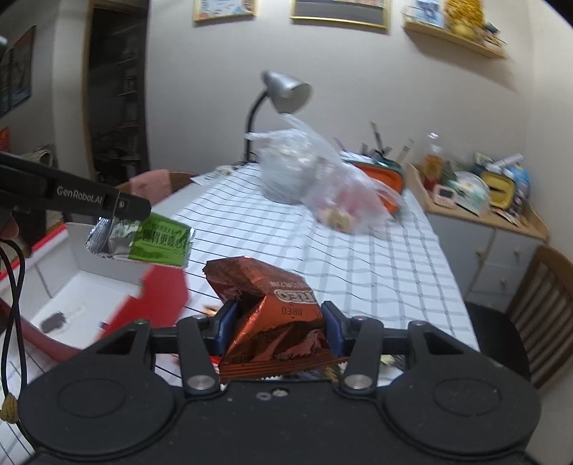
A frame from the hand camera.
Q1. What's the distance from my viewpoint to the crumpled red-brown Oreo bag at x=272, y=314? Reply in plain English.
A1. Estimated at 112 millimeters.

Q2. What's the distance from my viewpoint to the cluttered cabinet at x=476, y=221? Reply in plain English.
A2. Estimated at 712 millimeters.

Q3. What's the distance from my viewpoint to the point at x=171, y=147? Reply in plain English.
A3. Estimated at 1200 millimeters.

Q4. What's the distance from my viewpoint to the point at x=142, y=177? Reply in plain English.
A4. Estimated at 862 millimeters.

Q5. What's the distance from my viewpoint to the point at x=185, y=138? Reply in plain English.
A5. Estimated at 1161 millimeters.

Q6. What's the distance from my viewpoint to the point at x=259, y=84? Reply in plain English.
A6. Estimated at 973 millimeters.

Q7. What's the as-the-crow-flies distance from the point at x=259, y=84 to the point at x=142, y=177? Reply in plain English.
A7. They're about 604 millimeters apart.

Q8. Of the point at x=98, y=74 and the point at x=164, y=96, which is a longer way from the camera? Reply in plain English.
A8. I think the point at x=98, y=74.

